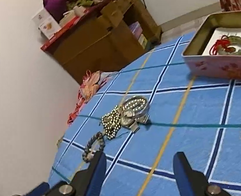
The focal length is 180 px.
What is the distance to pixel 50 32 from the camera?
1.305 m

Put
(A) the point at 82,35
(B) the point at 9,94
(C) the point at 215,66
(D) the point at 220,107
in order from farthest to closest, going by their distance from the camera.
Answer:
(A) the point at 82,35, (B) the point at 9,94, (C) the point at 215,66, (D) the point at 220,107

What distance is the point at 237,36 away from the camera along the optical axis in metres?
0.265

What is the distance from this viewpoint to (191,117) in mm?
248

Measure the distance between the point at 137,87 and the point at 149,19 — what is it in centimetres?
183.0

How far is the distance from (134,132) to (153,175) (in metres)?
0.097

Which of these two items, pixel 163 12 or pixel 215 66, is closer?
pixel 215 66

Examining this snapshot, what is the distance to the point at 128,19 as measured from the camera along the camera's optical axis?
178.7 centimetres

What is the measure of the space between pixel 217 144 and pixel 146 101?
17.3 centimetres

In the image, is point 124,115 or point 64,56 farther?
point 64,56

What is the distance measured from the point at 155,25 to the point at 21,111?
69.90 inches

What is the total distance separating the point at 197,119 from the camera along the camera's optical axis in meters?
0.238

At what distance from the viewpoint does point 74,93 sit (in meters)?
1.553

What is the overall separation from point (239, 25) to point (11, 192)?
1.364 metres

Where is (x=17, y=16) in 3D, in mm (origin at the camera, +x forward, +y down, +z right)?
(1216, -707, -893)

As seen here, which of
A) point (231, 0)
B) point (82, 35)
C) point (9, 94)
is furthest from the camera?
point (82, 35)

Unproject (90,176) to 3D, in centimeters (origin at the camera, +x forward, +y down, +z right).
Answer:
(8.8, 4.2, -1.7)

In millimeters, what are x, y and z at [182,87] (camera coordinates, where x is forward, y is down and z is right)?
(307, -20, 111)

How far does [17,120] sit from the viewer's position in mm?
1076

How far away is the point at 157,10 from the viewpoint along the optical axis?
6.671 feet

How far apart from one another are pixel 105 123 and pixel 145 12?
188.5cm

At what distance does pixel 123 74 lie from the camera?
47.7cm

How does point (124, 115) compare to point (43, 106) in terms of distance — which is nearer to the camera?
point (124, 115)
